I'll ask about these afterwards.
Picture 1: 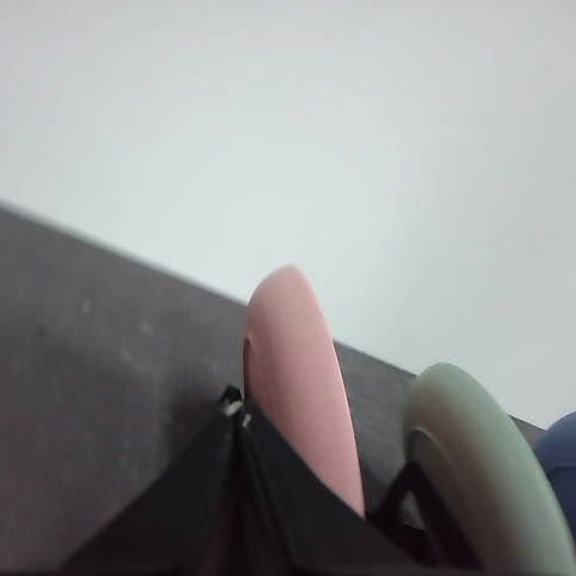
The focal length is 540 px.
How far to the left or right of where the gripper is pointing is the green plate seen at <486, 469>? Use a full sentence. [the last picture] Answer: The horizontal offset in the image from the tool tip to the green plate seen at <486, 469> is 136 mm to the right.
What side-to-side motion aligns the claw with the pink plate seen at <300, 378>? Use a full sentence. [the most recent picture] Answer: Measured left/right from the fingertips, the pink plate seen at <300, 378> sits 28 mm to the right.
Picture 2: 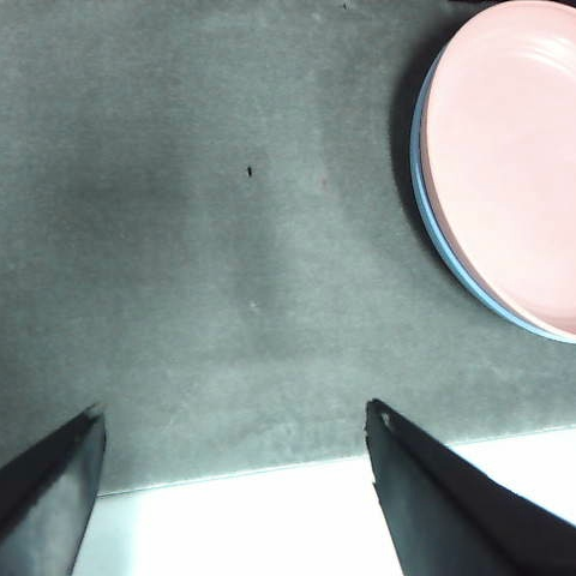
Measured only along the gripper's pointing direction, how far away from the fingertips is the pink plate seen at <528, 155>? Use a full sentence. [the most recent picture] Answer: Looking down the gripper's axis, the fingertips are behind the pink plate seen at <528, 155> by 233 mm.
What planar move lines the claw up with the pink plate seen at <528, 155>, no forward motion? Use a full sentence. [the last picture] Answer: The alignment correction needed for the pink plate seen at <528, 155> in the gripper's own frame is 175 mm to the right and 31 mm up.
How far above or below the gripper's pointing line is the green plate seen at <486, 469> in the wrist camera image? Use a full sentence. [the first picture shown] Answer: In the gripper's own frame, the green plate seen at <486, 469>'s up/down displacement from the approach line is 128 mm down.
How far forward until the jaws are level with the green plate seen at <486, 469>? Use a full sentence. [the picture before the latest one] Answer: The axial distance from the jaws to the green plate seen at <486, 469> is 143 mm.
